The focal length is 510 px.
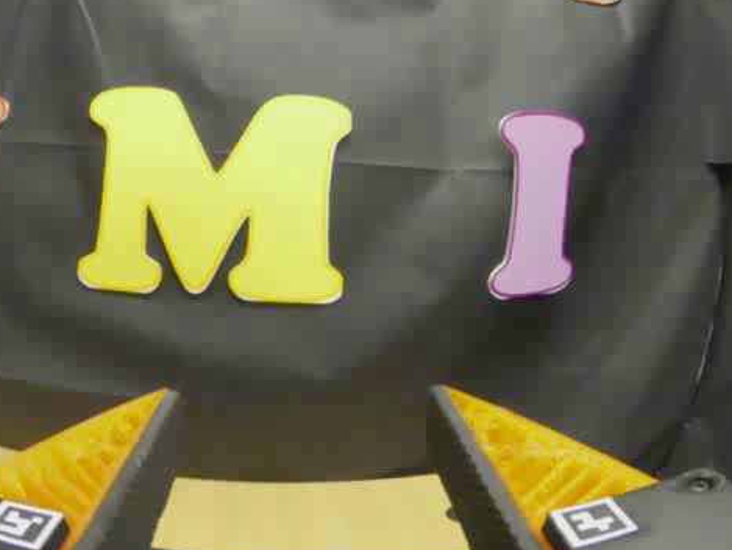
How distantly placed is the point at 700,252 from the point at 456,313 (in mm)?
515

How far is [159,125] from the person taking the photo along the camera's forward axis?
55.1 cm

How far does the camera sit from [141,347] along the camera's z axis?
0.590m

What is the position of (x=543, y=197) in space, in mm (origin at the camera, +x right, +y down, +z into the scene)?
(262, -118, 692)

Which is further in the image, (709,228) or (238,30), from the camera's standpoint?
(709,228)

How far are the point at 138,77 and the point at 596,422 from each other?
95.6 cm

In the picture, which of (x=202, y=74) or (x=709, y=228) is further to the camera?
(x=709, y=228)

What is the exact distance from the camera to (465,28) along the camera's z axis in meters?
0.645

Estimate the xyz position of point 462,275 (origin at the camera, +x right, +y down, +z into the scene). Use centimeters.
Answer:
(13.2, 0.4, 67.6)

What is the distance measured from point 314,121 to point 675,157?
646 millimetres

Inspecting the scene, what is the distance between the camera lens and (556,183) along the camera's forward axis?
69.4cm

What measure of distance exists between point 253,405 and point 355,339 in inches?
6.78

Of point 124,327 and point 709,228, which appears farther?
point 709,228

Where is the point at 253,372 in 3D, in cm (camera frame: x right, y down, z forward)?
(-14.2, 14.8, 63.4)

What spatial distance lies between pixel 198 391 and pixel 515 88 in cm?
65.9

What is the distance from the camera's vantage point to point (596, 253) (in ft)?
2.429

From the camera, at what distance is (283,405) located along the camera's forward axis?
26.06 inches

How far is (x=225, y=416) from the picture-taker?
64.8cm

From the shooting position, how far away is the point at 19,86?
505 millimetres

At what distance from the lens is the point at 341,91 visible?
608 millimetres

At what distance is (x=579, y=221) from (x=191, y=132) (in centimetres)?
58.2
